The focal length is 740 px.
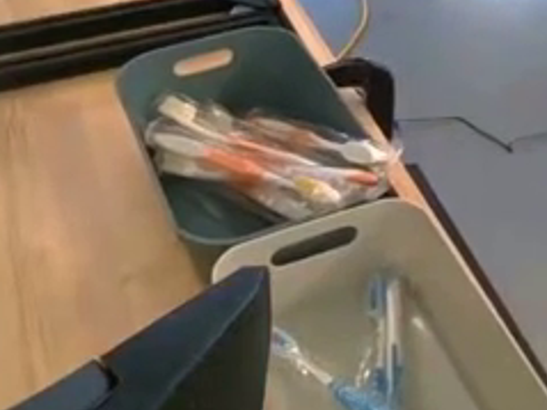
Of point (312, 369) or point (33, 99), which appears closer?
point (312, 369)

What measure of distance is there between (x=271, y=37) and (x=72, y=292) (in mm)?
240

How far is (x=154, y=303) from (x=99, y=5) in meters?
0.365

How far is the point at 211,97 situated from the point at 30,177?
0.152 metres

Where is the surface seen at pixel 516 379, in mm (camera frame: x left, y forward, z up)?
(-132, 393, -95)

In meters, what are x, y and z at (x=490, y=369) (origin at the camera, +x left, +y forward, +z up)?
(-0.125, 0.417, -0.095)

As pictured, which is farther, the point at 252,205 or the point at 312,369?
the point at 252,205

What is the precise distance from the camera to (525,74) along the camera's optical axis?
1.986 meters

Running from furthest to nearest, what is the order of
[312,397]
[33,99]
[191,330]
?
[33,99] > [312,397] > [191,330]

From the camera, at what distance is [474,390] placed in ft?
1.452

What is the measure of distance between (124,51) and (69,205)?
17.8cm

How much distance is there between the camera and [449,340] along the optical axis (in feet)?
1.516

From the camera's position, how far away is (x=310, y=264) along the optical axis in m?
0.474

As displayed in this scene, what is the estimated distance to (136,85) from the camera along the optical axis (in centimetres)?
57.3

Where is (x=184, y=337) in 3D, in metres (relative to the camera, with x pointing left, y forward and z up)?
(0.009, 0.082, -0.014)

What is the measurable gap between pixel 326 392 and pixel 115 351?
0.376m

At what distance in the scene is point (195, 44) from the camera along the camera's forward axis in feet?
1.934

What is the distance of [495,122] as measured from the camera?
1862 mm

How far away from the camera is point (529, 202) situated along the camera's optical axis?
167.0 cm

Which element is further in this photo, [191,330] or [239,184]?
[239,184]

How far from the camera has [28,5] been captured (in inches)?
29.98

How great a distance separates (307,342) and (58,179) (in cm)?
24.8

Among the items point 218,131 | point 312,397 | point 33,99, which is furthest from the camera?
point 33,99
